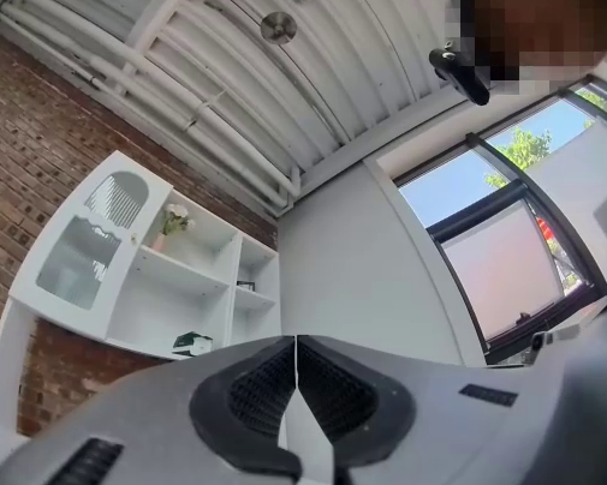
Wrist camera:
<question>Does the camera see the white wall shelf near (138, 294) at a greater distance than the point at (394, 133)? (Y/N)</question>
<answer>N</answer>
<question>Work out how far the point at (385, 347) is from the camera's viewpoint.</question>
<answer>0.839 m</answer>
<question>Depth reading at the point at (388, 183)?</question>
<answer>1.315 m</answer>
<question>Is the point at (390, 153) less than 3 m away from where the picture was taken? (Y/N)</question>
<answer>Y</answer>
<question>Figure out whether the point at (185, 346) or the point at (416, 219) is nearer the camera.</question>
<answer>the point at (185, 346)</answer>
